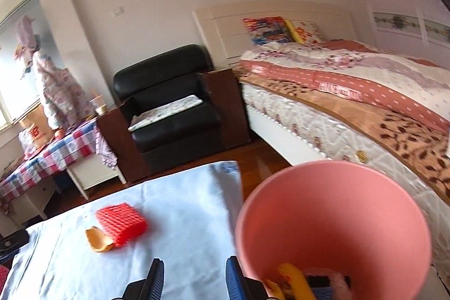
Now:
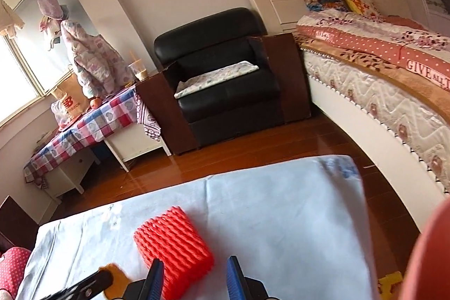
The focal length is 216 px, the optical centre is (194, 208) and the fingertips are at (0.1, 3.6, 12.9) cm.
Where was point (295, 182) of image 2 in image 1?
[193, 178]
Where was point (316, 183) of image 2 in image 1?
[205, 176]
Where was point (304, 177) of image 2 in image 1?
[198, 175]
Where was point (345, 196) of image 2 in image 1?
[221, 181]
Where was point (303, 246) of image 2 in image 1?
[194, 209]
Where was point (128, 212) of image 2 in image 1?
[95, 208]
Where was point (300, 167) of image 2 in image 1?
[197, 169]
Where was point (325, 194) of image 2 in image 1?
[208, 181]
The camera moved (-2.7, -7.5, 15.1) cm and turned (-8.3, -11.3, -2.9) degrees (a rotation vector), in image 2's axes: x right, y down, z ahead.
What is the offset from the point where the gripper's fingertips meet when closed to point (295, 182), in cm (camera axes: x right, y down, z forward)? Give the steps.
Match in image 1: (193, 178)
Lens distortion: too large to triangulate
Depth: about 19.5 cm
Right of the camera: about 10.0 cm
Down from the camera: about -2.5 cm
Offset = (right, down, depth) - fingertips = (10.0, -2.5, 19.5) - (0.1, 3.6, 12.9) = (9.9, -6.1, 6.6) cm
Between the fingers? no
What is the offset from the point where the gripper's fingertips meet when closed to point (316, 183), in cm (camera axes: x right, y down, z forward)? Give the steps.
Match in image 1: (205, 176)
Lens distortion: too large to triangulate
Depth: about 18.0 cm
Right of the camera: about 11.6 cm
Down from the camera: about -2.4 cm
Offset = (right, down, depth) - fingertips = (11.6, -2.4, 18.0) - (0.1, 3.6, 12.9) = (11.5, -6.0, 5.1) cm
Between the fingers? no
